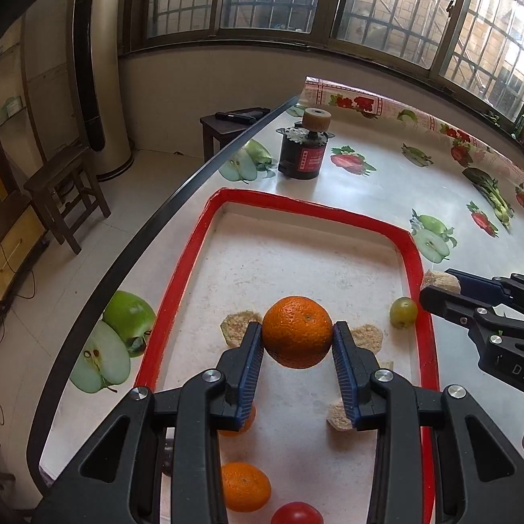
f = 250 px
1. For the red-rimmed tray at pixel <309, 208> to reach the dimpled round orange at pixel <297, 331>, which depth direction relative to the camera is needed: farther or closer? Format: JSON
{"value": "closer"}
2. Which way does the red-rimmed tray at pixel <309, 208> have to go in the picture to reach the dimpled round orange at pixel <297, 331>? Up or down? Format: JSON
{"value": "down"}
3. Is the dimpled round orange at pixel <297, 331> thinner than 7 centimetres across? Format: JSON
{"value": true}
